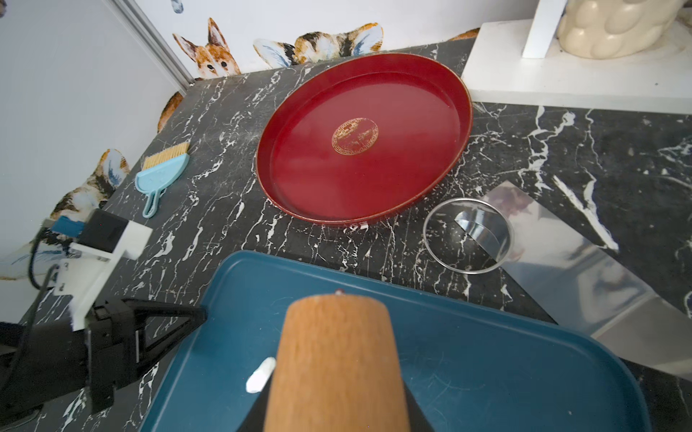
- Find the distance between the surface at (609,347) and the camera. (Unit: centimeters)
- 17.8 centimeters
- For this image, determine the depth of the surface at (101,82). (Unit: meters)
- 0.527 meters
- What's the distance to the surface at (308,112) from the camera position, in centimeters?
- 42.6 centimeters
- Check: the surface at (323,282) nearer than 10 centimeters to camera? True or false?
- false
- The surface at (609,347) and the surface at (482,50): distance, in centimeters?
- 36.2 centimeters
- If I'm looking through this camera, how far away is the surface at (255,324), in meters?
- 0.267 meters
